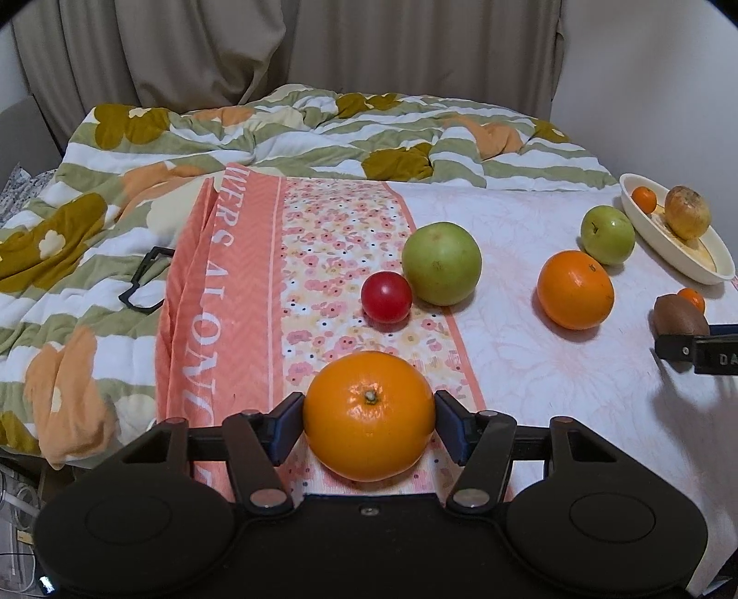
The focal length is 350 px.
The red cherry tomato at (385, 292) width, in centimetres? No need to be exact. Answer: 3 cm
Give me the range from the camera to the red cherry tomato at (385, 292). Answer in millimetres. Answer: 203 mm
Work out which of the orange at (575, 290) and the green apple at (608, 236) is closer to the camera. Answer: the orange
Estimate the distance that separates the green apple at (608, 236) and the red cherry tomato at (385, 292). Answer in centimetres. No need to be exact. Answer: 20 cm
